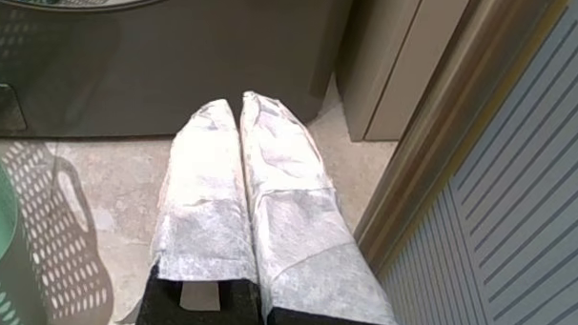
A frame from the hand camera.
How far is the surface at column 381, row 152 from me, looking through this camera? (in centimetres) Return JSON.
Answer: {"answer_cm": 98.3}
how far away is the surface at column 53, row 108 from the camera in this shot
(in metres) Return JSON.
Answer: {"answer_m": 0.841}
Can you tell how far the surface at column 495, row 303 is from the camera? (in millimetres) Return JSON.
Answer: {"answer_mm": 404}
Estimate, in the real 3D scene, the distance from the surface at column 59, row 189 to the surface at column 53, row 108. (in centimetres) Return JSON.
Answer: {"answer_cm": 12.2}
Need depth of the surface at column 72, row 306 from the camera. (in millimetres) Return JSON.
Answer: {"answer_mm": 790}
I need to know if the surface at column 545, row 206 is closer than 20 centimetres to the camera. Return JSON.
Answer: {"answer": false}
